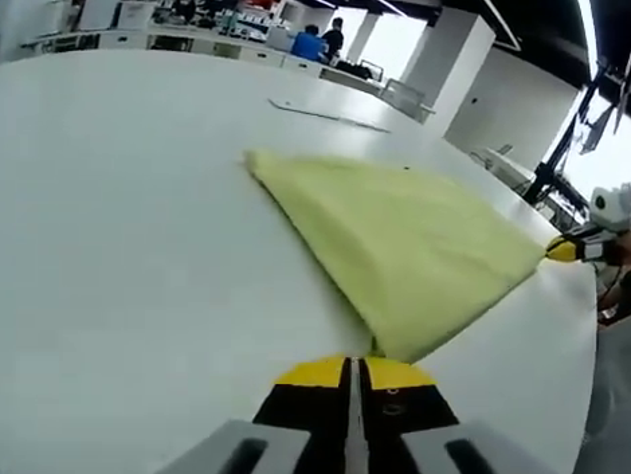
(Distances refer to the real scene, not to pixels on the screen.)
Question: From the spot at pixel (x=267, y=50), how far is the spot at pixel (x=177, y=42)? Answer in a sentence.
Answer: The segment joining the spot at pixel (x=267, y=50) and the spot at pixel (x=177, y=42) has a length of 2.76 meters.

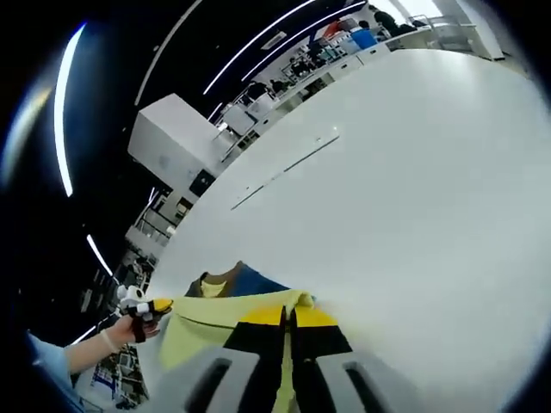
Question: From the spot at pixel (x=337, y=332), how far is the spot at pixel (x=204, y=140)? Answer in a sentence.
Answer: The segment joining the spot at pixel (x=337, y=332) and the spot at pixel (x=204, y=140) has a length of 3.14 meters.

